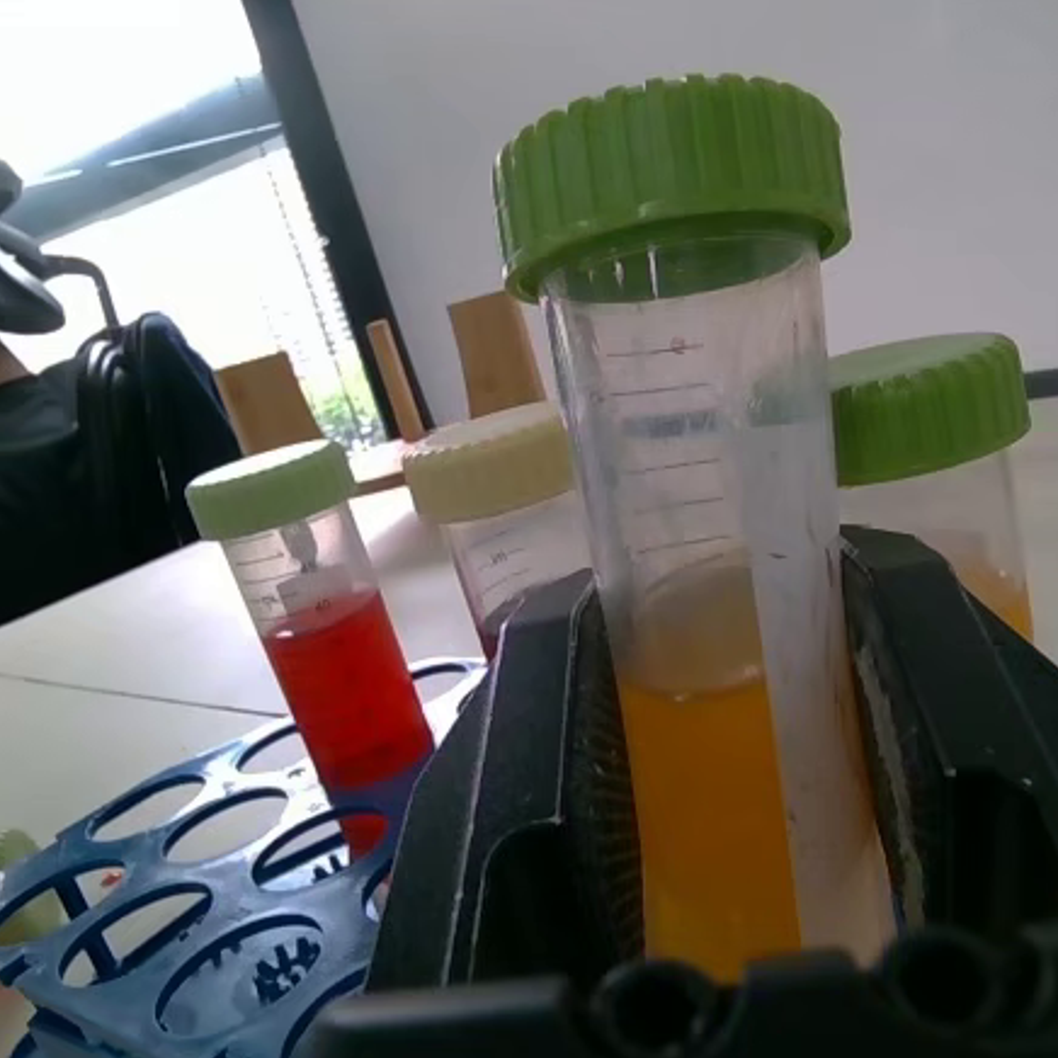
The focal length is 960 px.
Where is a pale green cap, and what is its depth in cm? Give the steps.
Pixel: (275, 488)
Endpoints: (192, 516), (348, 464)
Apparent size = √((348 − 192)² + (516 − 464)²) = 164 px
Real size ≈ 3.4 cm
Depth = focal length × real size ÷ apparent size = 960 × 3.4 ÷ 164 = 19.9 cm
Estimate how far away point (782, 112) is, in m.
0.076
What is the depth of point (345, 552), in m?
0.214
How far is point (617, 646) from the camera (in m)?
0.092
